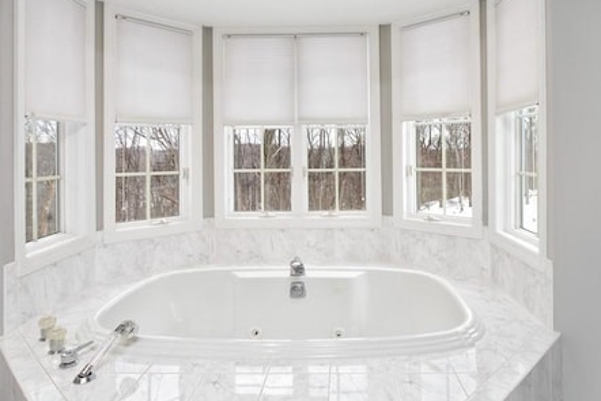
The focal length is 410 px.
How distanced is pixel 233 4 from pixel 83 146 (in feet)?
3.98

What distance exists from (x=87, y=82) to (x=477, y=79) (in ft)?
7.50

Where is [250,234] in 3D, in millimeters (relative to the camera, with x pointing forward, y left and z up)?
(2908, 355, -233)

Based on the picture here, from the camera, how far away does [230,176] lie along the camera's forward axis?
2973mm

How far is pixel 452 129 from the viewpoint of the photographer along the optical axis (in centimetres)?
274

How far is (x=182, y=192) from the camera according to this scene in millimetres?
2840

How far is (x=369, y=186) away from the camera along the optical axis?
2.93 meters

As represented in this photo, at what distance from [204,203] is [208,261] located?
41 cm

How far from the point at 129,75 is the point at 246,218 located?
1228mm

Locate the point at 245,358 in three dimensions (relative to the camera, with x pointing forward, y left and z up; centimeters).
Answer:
(158, 21, -59)

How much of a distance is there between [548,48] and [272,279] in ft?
6.14

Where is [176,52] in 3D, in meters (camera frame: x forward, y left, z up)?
(2.67, 0.84, 1.00)

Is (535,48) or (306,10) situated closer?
(535,48)

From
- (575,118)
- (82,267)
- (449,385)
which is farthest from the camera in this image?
(82,267)

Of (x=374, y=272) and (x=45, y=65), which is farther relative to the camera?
(x=374, y=272)

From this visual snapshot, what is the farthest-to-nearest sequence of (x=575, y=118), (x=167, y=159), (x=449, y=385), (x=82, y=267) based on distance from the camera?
(x=167, y=159), (x=82, y=267), (x=575, y=118), (x=449, y=385)

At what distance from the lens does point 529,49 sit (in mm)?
2025

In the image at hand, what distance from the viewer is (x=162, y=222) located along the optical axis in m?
2.73

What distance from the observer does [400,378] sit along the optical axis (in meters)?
1.49

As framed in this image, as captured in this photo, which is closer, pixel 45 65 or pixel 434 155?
pixel 45 65

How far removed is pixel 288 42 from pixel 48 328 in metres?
2.24

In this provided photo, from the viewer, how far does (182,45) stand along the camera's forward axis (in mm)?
2701

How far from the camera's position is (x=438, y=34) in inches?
104
